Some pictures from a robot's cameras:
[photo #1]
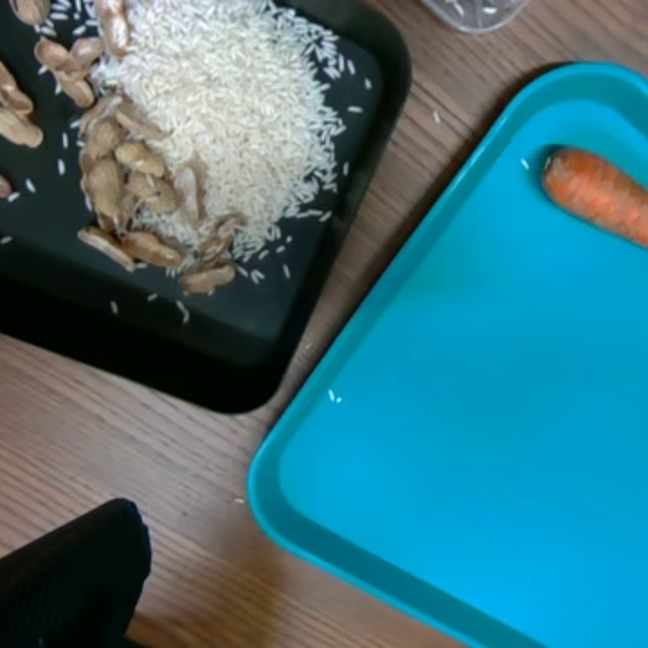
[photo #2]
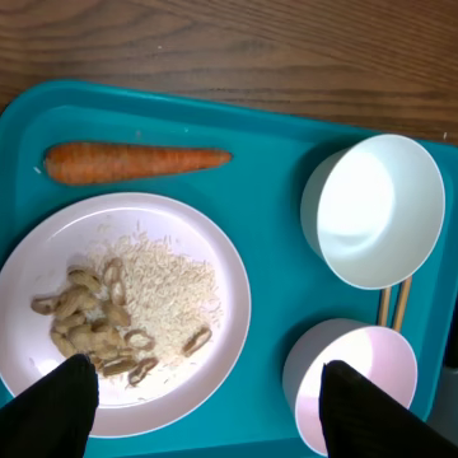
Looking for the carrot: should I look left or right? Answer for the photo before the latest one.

right

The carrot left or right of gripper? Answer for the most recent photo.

left

